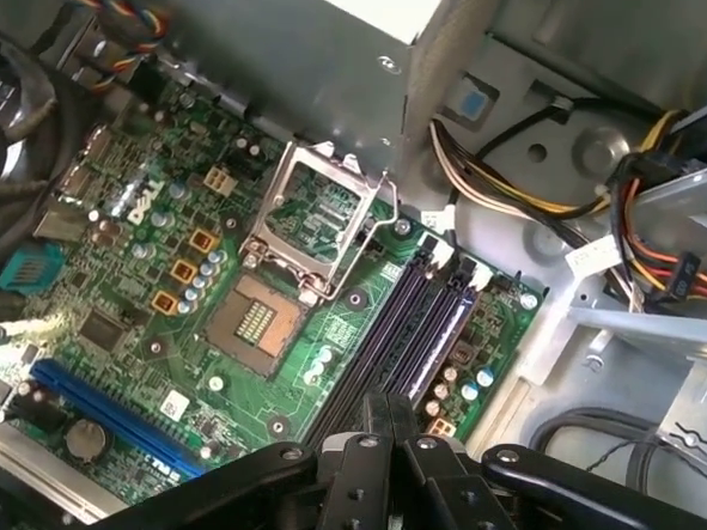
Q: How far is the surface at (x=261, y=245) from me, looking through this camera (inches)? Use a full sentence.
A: Along the camera's viewing axis, the surface at (x=261, y=245) is 9.4 inches out.
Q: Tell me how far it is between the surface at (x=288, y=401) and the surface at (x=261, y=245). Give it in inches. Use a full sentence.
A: The surface at (x=261, y=245) lies at a distance from the surface at (x=288, y=401) of about 3.1 inches.
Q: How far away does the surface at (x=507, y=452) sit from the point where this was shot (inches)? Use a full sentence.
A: The camera sees the surface at (x=507, y=452) at a depth of 4.3 inches.
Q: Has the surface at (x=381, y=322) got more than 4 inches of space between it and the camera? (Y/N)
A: Y
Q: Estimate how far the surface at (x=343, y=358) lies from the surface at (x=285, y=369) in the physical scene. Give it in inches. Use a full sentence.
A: The surface at (x=343, y=358) lies at a distance from the surface at (x=285, y=369) of about 1.2 inches.
